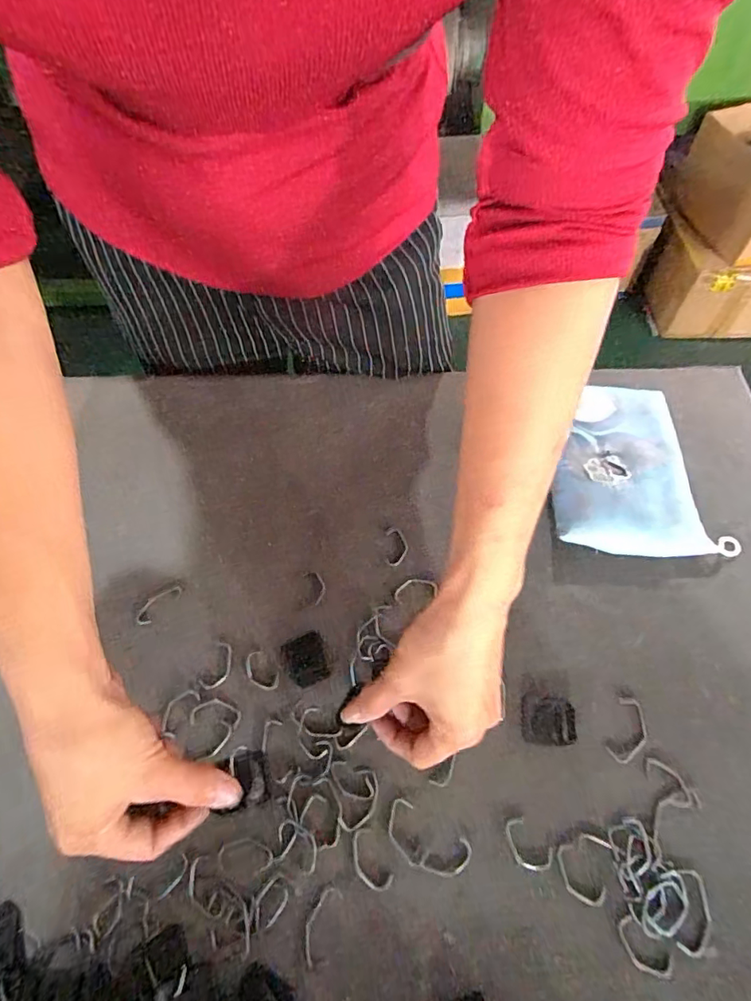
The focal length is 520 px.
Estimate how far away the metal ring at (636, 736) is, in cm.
35.0
